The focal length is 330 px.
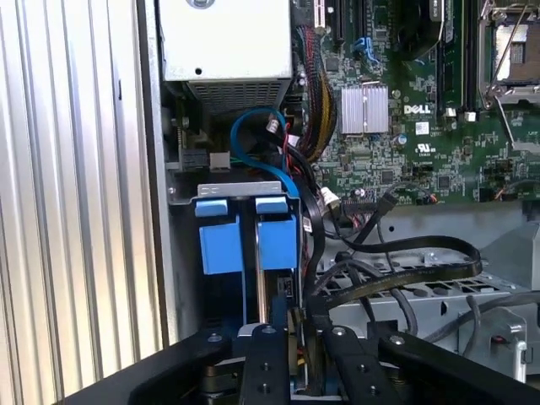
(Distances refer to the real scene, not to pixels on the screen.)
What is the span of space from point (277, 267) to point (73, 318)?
10.24 inches

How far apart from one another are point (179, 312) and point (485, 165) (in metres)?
0.32

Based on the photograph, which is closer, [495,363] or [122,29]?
[495,363]

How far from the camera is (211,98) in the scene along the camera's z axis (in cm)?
19.5

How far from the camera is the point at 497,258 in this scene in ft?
0.95

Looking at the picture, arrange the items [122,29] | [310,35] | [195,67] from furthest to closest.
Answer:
1. [122,29]
2. [310,35]
3. [195,67]

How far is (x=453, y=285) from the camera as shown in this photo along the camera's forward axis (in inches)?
10.78

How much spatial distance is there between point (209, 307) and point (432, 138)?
0.26 m

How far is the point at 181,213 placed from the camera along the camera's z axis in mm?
177

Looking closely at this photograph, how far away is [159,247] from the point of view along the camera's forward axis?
16.2 cm

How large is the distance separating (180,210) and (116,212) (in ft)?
0.59

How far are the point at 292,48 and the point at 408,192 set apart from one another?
0.21 m

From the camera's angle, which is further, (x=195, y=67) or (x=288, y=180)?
(x=288, y=180)

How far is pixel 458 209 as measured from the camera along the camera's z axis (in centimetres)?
34.2

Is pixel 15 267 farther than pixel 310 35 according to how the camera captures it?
Yes

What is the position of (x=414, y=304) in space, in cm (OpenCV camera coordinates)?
(10.9, 7.4, 25.1)

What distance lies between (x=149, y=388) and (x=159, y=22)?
15.3 cm

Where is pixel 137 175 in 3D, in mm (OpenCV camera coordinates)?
(-129, -29, 322)

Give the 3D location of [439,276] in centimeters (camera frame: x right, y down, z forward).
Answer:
(8.4, 3.5, 16.5)

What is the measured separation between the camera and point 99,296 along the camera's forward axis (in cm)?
32.8

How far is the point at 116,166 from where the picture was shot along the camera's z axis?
0.32 meters

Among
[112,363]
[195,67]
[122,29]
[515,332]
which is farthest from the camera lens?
[112,363]

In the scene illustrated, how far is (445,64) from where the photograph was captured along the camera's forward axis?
30.4 cm
